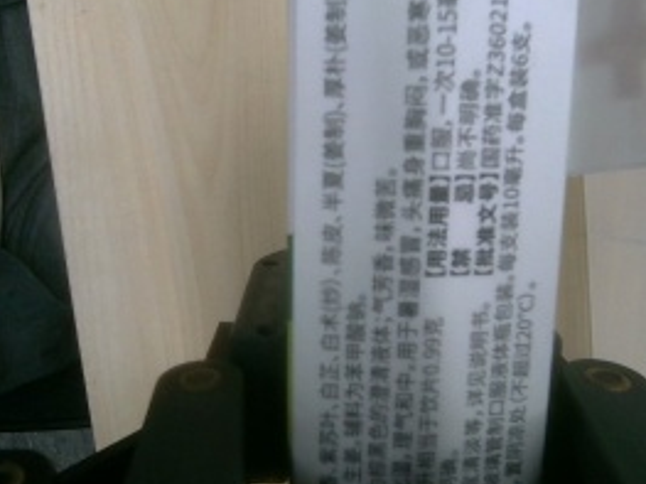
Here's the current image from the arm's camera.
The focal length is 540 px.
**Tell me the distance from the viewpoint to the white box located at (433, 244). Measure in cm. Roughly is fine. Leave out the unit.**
6

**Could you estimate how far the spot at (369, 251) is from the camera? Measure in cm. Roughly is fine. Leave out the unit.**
6

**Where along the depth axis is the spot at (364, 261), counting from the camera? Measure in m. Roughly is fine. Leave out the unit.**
0.06

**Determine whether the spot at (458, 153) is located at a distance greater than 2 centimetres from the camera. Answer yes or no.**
Yes.

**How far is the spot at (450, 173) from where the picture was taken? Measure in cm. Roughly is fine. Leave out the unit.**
6

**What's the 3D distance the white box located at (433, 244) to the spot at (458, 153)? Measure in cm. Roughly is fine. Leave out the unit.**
1

